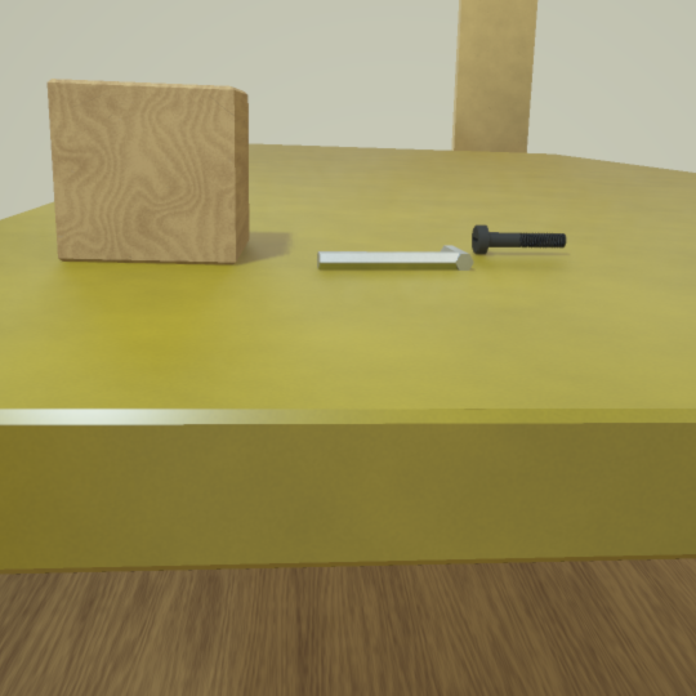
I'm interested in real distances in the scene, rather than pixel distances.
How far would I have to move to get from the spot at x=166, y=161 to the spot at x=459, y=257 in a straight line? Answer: 101 millimetres
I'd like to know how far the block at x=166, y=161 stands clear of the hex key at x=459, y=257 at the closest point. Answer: 27 millimetres
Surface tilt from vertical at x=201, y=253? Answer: 0°
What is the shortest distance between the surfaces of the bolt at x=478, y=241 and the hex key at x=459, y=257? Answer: 17 millimetres
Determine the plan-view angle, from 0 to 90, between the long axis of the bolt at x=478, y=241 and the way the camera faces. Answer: 82°
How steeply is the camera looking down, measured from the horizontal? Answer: 15°
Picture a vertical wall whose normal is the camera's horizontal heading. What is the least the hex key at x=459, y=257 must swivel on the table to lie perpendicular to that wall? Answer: 80°
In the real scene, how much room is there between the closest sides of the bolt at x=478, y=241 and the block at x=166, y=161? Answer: 87 millimetres
